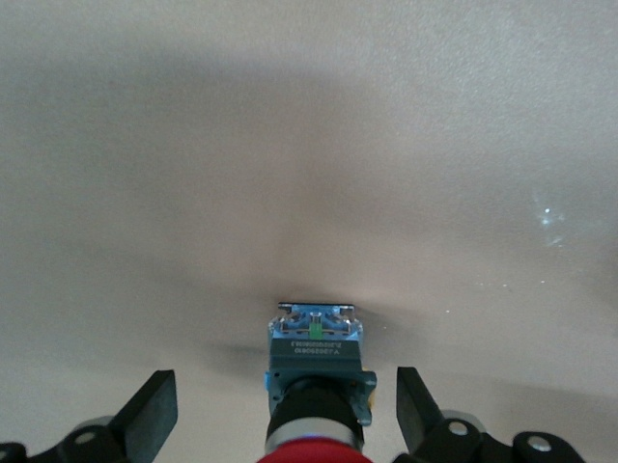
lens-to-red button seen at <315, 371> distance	13 centimeters
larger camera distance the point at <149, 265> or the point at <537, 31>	the point at <149, 265>
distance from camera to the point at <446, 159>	14 centimeters
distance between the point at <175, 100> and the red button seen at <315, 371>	11 centimeters
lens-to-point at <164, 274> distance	16 centimeters
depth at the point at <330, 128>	13 centimeters
